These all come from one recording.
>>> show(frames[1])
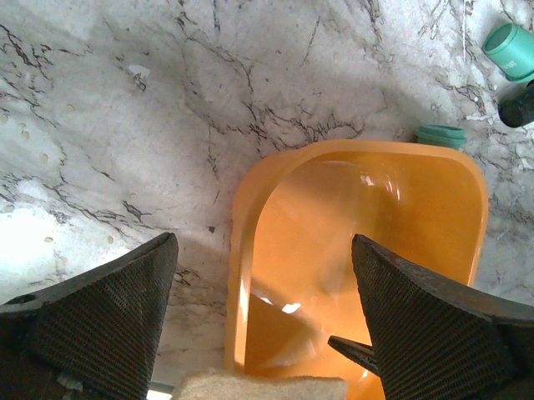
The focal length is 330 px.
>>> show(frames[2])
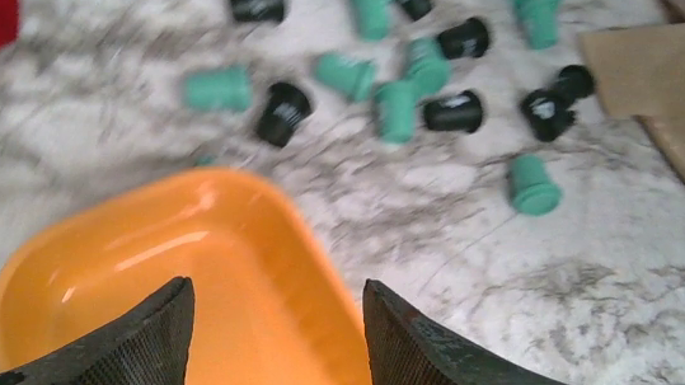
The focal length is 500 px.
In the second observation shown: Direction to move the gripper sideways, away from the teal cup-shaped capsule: right.
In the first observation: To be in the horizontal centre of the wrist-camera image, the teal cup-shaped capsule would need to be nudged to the left.
